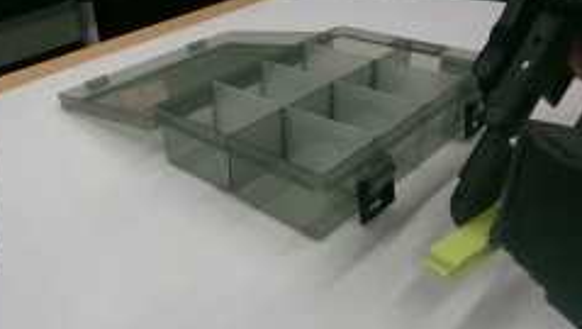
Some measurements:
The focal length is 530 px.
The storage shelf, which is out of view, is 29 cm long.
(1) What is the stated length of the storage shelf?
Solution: 29 cm
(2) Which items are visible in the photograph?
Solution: The photograph shows an open translucent compartment box on a white surface, part of a dark gripper, and a yellow-green piece at the gripper's end.
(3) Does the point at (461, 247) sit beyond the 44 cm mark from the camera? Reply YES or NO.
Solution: NO
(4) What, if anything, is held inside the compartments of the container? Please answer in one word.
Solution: Nothing
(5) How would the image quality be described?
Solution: Slightly blurry and low in resolution
